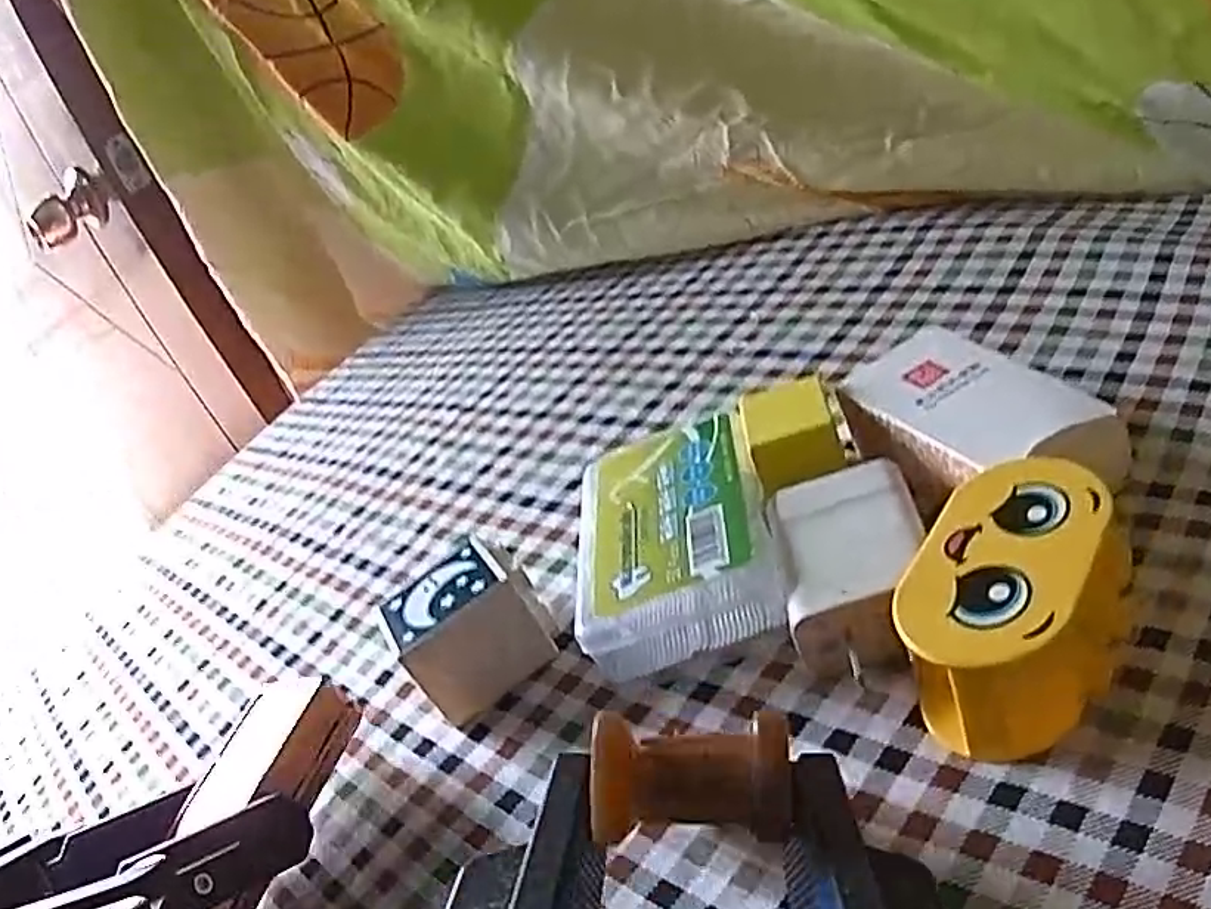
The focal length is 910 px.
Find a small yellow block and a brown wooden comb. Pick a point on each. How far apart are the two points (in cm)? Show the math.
Small yellow block: pixel (792, 435), depth ~ 23.9 cm
Brown wooden comb: pixel (688, 775), depth ~ 12.3 cm
Offset across the image ~ 6.7 cm
Depth offset = 23.9 - 12.3 = 11.6 cm
Total distance = sqrt(offset across the image**2 + depth offset**2) = sqrt(6.7**2 + 11.6**2) = 13.4 cm
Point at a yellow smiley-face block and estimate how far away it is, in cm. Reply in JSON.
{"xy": [1007, 606], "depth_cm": 16.6}
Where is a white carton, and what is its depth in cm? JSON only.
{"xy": [979, 407], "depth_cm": 22.4}
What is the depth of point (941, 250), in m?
0.35
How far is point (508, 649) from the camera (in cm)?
24.8
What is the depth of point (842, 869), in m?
0.09
